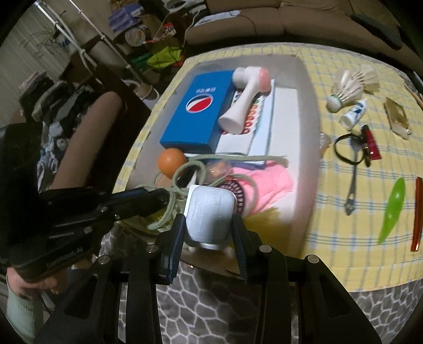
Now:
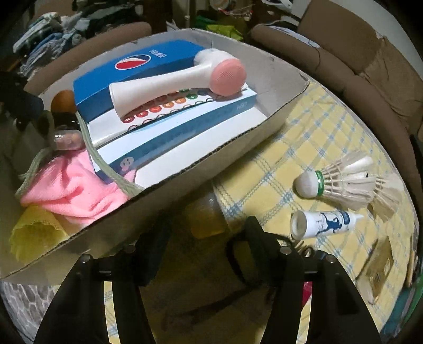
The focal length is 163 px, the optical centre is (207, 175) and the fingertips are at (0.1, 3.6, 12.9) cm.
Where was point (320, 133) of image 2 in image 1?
[313, 75]
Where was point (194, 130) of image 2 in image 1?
[272, 116]
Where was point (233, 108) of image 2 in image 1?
[273, 95]
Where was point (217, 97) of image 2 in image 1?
[265, 94]
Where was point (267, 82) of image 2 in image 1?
[277, 70]
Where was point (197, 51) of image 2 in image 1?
[231, 74]
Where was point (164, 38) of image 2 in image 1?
[189, 80]
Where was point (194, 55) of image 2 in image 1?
[231, 78]
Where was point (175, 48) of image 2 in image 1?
[210, 80]
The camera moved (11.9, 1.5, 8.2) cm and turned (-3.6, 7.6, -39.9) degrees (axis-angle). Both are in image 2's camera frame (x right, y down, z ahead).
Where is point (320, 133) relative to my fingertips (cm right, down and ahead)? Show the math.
Match in image 1: (313, 75)
Lens distortion: too large to triangulate
Depth by eye ≈ 18.1 cm
Right of the camera ≈ 15.6 cm
Down from the camera ≈ -5.9 cm
From the fingertips = (right, down, depth) - fingertips = (15.6, -5.9, 18.1) - (0.1, 3.6, 12.9) = (15.5, -9.5, 5.2) cm
Between the fingers? no
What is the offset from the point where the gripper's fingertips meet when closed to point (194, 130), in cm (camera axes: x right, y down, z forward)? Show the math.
Match in image 1: (272, 116)
Lens distortion: too large to triangulate
Depth by eye ≈ 14.6 cm
Right of the camera ≈ -1.2 cm
Down from the camera ≈ -4.2 cm
From the fingertips = (right, down, depth) - fingertips = (-1.2, -4.2, 14.6) - (0.1, 3.6, 12.9) = (-1.3, -7.8, 1.7) cm
Between the fingers? no
